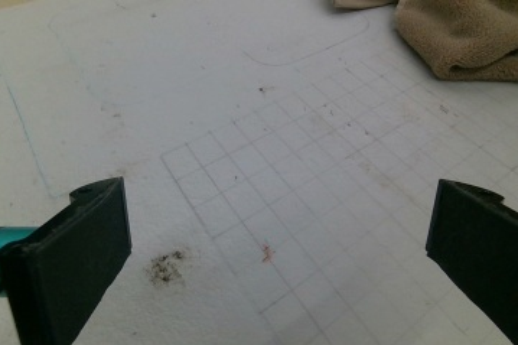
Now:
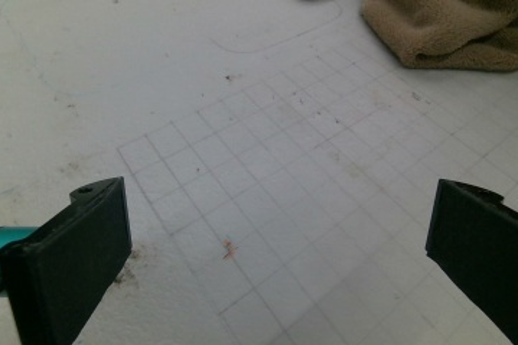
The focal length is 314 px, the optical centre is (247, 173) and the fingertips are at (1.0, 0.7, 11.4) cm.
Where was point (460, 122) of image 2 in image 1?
[489, 135]
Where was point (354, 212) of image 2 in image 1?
[384, 221]
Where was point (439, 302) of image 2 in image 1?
[469, 310]
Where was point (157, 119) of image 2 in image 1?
[197, 128]
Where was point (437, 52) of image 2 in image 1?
[474, 65]
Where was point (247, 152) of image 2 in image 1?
[281, 161]
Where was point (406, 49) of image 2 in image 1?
[443, 58]
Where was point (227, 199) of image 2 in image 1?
[263, 206]
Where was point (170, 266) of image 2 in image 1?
[214, 267]
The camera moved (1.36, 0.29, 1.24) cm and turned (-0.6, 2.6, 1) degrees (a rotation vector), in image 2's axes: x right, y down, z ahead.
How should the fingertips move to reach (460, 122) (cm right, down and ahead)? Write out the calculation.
In image 1: (489, 135)
Lens distortion: small
With the camera's turn undone = (489, 135) rotated by (0.6, -2.6, -1) degrees = (467, 129)
Disparity in x = 467 − 460 = 7 px, too small to triangulate
Estimated depth ≈ 23.0 cm
Right of the camera ≈ 15.8 cm
Down from the camera ≈ -3.8 cm
From the fingertips = (right, down, depth) − fingertips = (15.8, -3.8, 23.0) − (1.0, 0.7, 11.4) = (14.8, -4.5, 11.6) cm
Between the fingers? no
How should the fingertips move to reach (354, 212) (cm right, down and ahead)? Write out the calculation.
In image 1: (384, 221)
Lens distortion: small, but the shift is too small to rely on once the turn is undone
Estimated depth ≈ 18.2 cm
Right of the camera = (x − centre x) × depth / focal length = (354 − 247) × 18.2 / 314 = 6.2 cm
Down from the camera = (y − centre y) × depth / focal length = (212 − 173) × 18.2 / 314 = 2.3 cm
From the fingertips = (right, down, depth) − fingertips = (6.2, 2.3, 18.2) − (1.0, 0.7, 11.4) = (5.2, 1.6, 6.8) cm
Between the fingers? no
